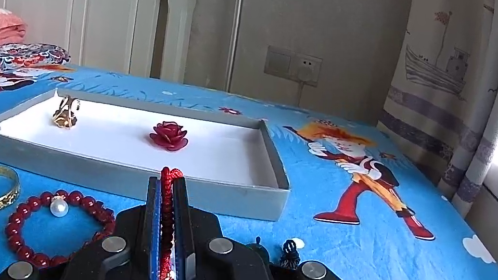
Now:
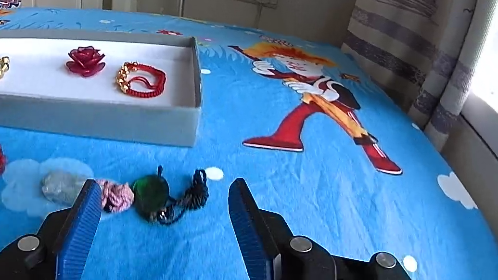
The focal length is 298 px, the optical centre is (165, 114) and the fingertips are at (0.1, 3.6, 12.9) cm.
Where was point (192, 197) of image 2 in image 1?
[288, 261]
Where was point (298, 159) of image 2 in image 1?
[356, 230]
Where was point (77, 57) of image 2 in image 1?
[163, 131]
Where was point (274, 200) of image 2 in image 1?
[343, 263]
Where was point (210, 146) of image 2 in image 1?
[290, 220]
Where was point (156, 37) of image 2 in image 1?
[222, 116]
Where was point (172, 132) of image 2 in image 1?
[262, 208]
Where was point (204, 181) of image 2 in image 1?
[295, 249]
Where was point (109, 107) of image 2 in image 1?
[206, 183]
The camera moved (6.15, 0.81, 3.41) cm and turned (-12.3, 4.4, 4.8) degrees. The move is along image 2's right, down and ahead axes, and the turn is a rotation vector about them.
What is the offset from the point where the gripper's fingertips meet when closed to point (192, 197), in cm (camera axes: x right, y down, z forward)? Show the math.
In image 1: (288, 261)
Lens distortion: too large to triangulate
Depth by eye: about 16.1 cm
Right of the camera = (x - centre x) * depth / focal length = (192 - 165) * 16.1 / 298 = 1.5 cm
Down from the camera = (y - centre y) * depth / focal length = (197 - 114) * 16.1 / 298 = 4.5 cm
Offset = (right, down, depth) - fingertips = (1.5, 4.5, 16.1) - (0.1, 3.6, 12.9) = (1.4, 0.9, 3.2) cm
Between the fingers? no
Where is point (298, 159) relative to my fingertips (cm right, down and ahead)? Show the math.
In image 1: (356, 230)
Lens distortion: too large to triangulate
Depth by eye: about 21.0 cm
Right of the camera: about 10.2 cm
Down from the camera: about 3.4 cm
Offset = (right, down, depth) - fingertips = (10.2, 3.4, 21.0) - (0.1, 3.6, 12.9) = (10.1, -0.2, 8.1) cm
Between the fingers? no
